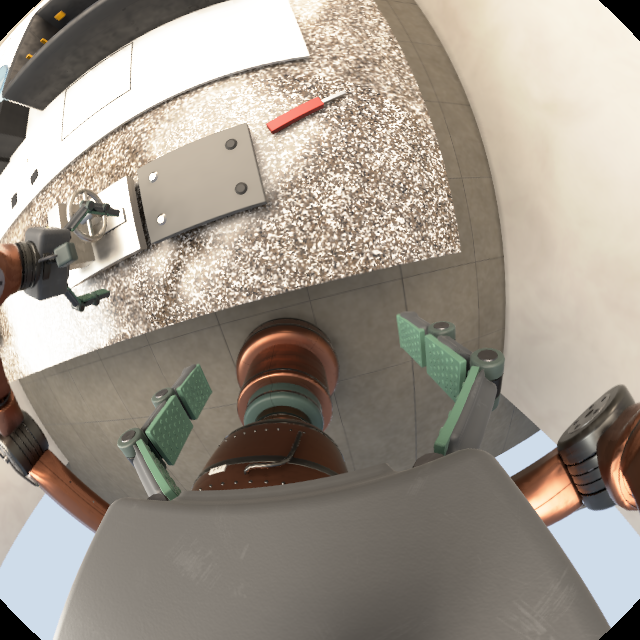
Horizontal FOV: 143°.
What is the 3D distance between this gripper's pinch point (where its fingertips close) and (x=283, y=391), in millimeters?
716

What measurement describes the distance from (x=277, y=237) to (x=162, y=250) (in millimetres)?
271

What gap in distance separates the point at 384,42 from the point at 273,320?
3.978 feet

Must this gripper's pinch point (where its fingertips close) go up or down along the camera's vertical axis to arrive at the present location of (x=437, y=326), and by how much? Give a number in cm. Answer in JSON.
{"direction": "up", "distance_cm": 2.1}

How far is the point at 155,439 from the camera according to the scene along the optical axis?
96 mm

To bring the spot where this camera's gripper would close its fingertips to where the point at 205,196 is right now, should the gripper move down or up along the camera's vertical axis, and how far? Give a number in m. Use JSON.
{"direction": "up", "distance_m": 0.265}

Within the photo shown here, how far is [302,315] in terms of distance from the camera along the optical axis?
4.303 feet

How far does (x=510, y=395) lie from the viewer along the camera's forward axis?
4.802ft

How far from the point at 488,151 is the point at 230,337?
6.140 ft

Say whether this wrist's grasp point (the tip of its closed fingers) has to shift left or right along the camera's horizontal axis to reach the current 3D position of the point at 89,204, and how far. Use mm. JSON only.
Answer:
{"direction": "left", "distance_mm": 337}

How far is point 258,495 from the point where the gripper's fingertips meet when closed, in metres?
0.123

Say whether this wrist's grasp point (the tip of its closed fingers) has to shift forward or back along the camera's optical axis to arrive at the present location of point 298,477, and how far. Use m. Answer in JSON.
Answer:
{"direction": "forward", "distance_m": 0.246}

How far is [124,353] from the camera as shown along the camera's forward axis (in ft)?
4.240

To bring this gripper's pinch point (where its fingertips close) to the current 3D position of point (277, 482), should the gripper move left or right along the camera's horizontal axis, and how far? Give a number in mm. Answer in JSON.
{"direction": "left", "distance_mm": 62}

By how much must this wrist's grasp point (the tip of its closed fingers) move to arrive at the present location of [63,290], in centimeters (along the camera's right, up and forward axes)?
(-35.2, 6.7, 6.4)

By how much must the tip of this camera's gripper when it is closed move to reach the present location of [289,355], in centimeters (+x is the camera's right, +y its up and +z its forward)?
(-10.9, -11.9, 85.6)

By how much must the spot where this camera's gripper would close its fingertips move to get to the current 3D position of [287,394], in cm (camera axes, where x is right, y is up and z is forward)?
(-9.5, -22.6, 66.2)

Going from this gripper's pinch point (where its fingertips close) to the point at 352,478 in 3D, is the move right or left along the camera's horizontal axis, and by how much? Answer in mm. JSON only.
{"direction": "right", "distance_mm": 21}

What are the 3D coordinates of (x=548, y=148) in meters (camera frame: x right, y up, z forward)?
(1.063, 0.798, 0.648)

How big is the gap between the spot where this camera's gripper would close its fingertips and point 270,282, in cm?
39.3
